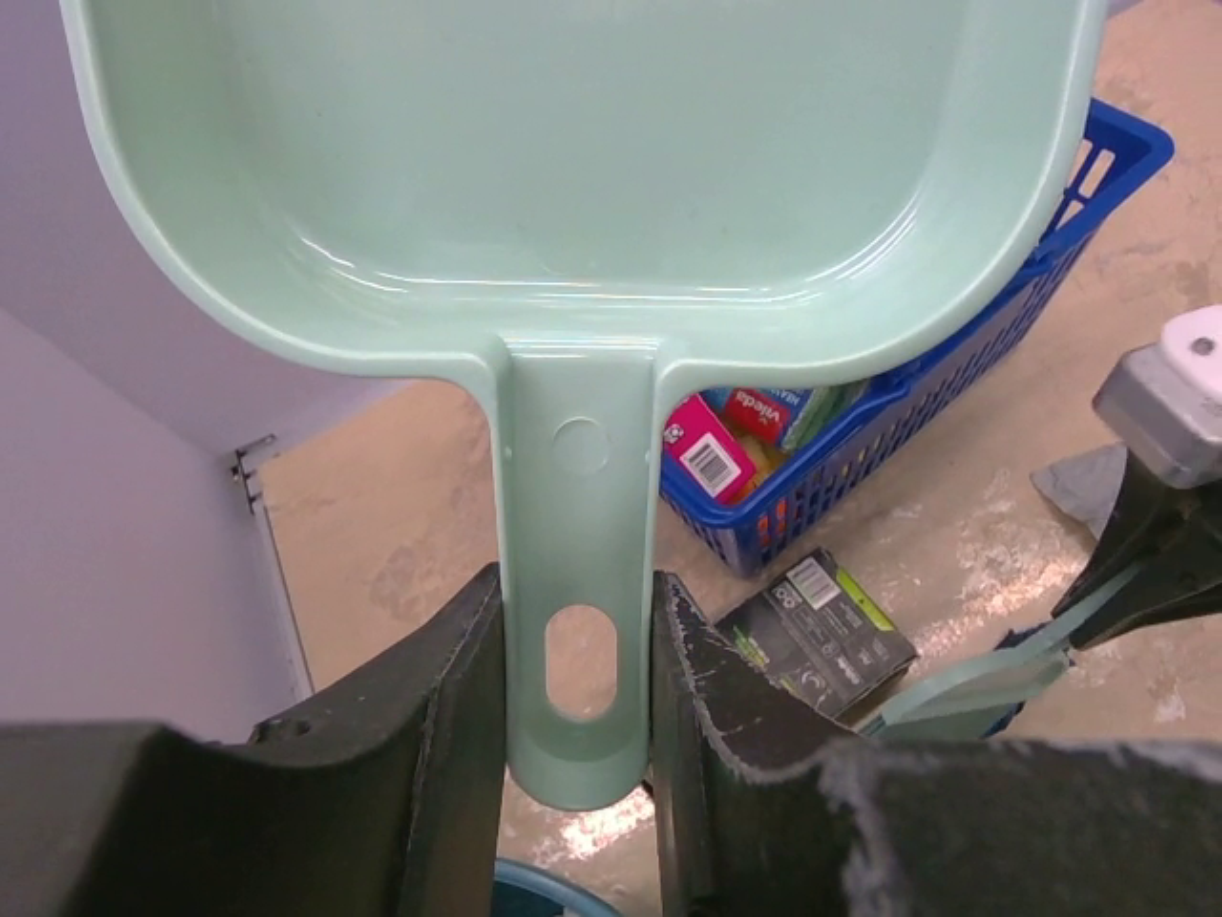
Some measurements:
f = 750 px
Estimate the handle seen at column 575, row 430's real width, not how big it looks in the image. Tell me briefly.
0.025 m or so.

